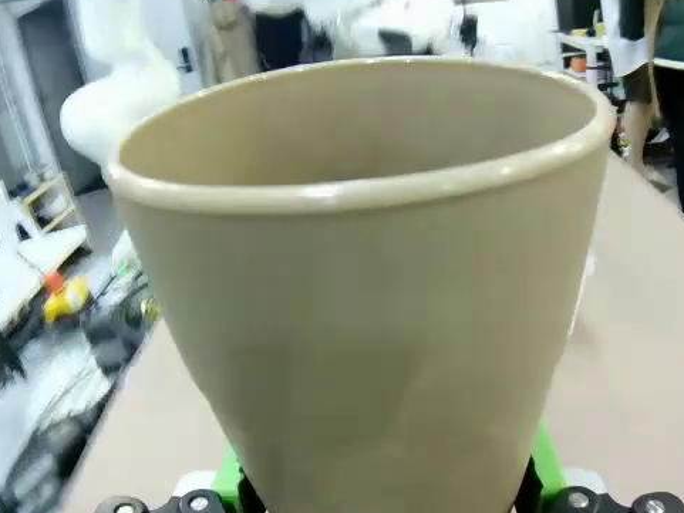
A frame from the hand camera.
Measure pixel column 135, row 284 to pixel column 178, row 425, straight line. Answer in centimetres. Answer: Estimated: 55.6 cm.
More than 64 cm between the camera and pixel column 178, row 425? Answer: no
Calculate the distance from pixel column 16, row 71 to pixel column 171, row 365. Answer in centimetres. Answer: roughly 419.9 cm
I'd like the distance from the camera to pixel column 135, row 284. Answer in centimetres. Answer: The depth is 88.8 cm.
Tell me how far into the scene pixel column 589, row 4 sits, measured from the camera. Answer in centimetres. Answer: It's roughly 333.3 cm from the lens.
